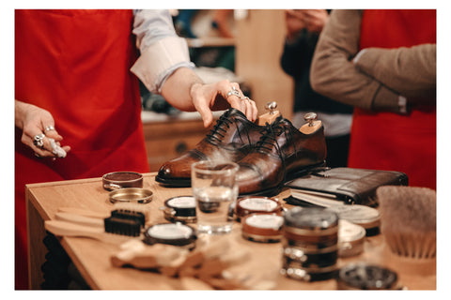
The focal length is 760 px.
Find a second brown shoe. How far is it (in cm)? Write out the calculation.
Position in the image: (213, 148)
Edge pixels: (159, 182), (254, 123)
Apparent size = √((254 - 159)² + (182 - 123)²) = 112 px
True size ≈ 18.7 cm
Distance = focal length × true size / apparent size = 760 × 18.7 / 112 = 126.9 cm
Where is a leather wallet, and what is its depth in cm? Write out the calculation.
Position in the image: (347, 184)
Edge pixels: (285, 185), (408, 182)
Apparent size = √((408 - 285)² + (185 - 182)²) = 123 px
True size ≈ 18.6 cm
Distance = focal length × true size / apparent size = 760 × 18.6 / 123 = 114.9 cm
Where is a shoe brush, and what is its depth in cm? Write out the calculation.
Position in the image: (96, 223)
Edge pixels: (45, 223), (144, 223)
Apparent size = 144 - 45 = 99 px
True size ≈ 13.7 cm
Distance = focal length × true size / apparent size = 760 × 13.7 / 99 = 105.2 cm
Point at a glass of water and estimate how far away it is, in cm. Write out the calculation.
Position in the image: (213, 195)
Edge pixels: (212, 162), (214, 233)
Apparent size = √((214 - 212)² + (233 - 162)²) = 71 px
True size ≈ 9.9 cm
Distance = focal length × true size / apparent size = 760 × 9.9 / 71 = 106.0 cm
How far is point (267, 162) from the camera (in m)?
1.19
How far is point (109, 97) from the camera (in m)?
1.59
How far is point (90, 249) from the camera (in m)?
1.00
